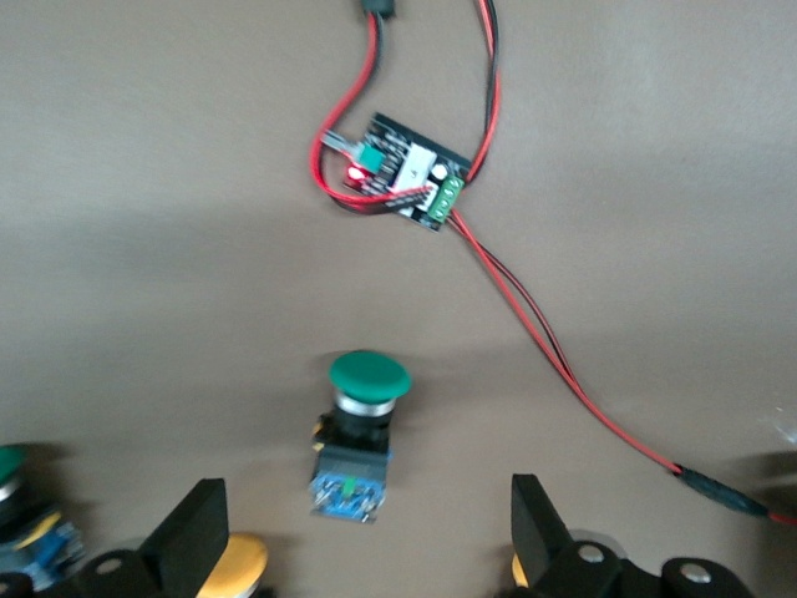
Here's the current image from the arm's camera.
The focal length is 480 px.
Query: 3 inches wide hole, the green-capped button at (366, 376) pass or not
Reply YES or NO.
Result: YES.
